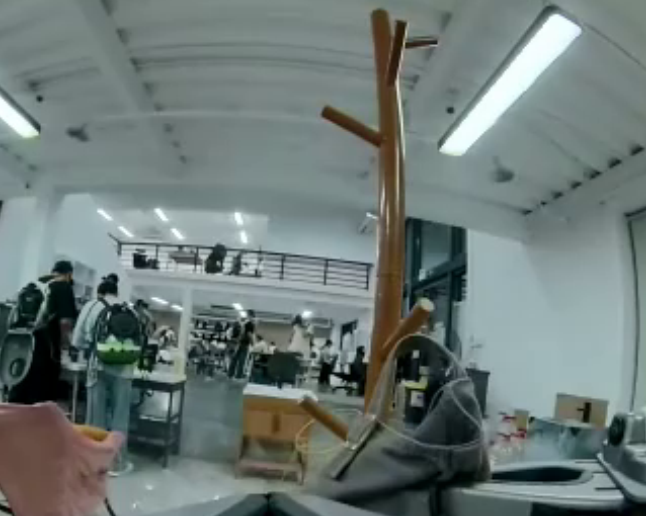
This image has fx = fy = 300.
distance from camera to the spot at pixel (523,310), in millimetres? 3524 millimetres.
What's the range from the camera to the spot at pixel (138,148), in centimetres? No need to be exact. 290 centimetres.
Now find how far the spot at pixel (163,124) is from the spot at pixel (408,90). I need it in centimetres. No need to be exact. 207 centimetres.
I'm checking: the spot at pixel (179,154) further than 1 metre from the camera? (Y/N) Y.
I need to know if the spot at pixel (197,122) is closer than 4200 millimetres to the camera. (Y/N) Y.
